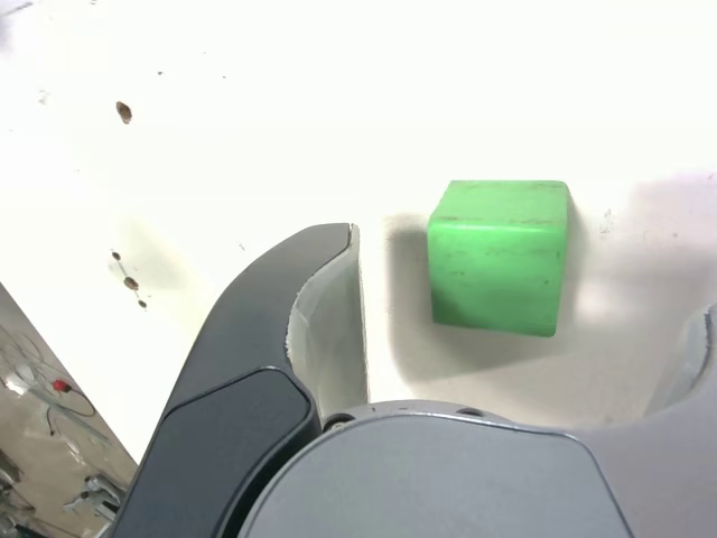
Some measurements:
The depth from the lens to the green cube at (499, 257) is 128 mm.
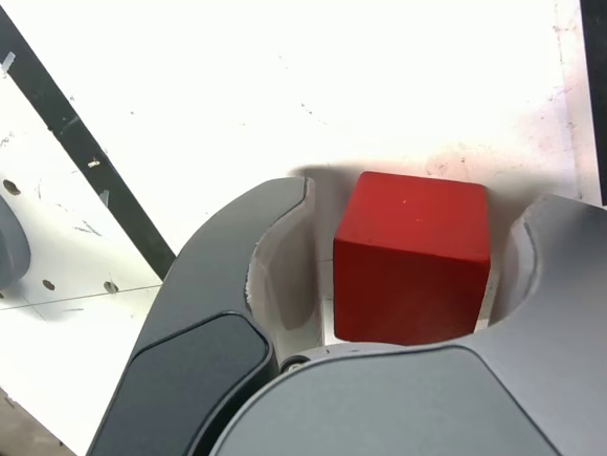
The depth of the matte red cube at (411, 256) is 104 mm.
